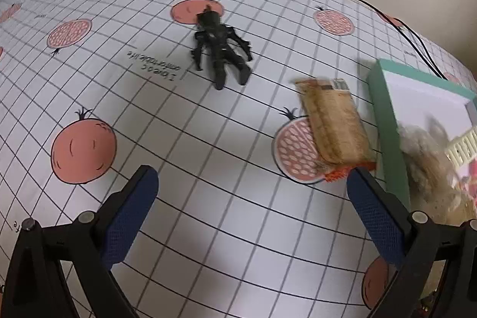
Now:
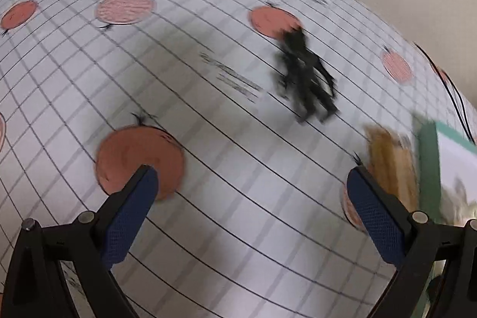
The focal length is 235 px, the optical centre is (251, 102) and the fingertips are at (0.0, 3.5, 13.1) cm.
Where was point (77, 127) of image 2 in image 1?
[37, 133]
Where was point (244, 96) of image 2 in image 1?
[164, 77]
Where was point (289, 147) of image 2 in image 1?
[208, 112]
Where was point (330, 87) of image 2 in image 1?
[246, 51]
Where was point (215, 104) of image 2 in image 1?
[139, 89]
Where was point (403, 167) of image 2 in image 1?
[340, 109]
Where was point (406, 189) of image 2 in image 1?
[347, 131]
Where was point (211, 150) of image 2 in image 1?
[136, 127]
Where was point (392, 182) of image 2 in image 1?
[327, 127]
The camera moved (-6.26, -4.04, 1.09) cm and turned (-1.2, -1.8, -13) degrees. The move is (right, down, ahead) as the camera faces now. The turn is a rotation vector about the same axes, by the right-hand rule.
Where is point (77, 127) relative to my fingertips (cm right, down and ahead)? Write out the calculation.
In image 1: (37, 133)
Lens distortion: too large to triangulate
Estimated depth ≈ 14.9 cm
Right of the camera ≈ -13.8 cm
Down from the camera ≈ 2.0 cm
Offset = (right, down, depth) − fingertips = (-13.8, 2.0, 14.9) − (0.0, 3.5, 13.1) = (-13.8, -1.5, 1.8) cm
Between the fingers? no
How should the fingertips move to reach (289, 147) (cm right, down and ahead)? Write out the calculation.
In image 1: (208, 112)
Lens distortion: small
With the camera's turn undone = (208, 112) rotated by (1.2, 1.8, 13) degrees = (215, 98)
Shift in x = 215 − 289 = -74 px
Pixels from centre = 215 − 251 = -36 px
Depth = (focal length × move right − pixels from centre × move ahead) / shift = (235 × (-6.26) − (-36) × 1.09) / (-74) = (-1471.1 − (-39.24)) / (-74) = -1431.86 / (-74) = 19.3 cm
Right of the camera = (x − centre x) × depth / focal length = (289 − 251) × 19.3 / 235 = 3.1 cm
Down from the camera = (y − centre y) × depth / focal length = (147 − 102) × 19.3 / 235 = 3.7 cm
Offset = (right, down, depth) − fingertips = (3.1, 3.7, 19.3) − (0.0, 3.5, 13.1) = (3.1, 0.2, 6.2) cm
Between the fingers? no
